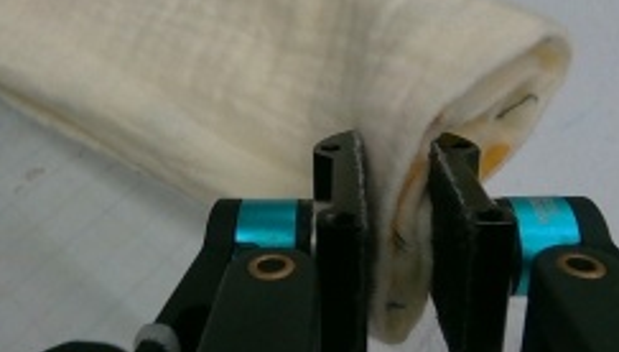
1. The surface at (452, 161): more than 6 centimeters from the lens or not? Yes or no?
yes
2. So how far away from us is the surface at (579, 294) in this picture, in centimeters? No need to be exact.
Approximately 6 centimeters.
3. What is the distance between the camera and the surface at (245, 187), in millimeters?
Close to 129 millimeters.
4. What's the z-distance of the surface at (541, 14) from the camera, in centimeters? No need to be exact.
Close to 29 centimeters.
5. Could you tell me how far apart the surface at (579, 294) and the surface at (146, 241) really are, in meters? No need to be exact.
It comes to 0.19 meters.
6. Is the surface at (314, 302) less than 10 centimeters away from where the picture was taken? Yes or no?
yes
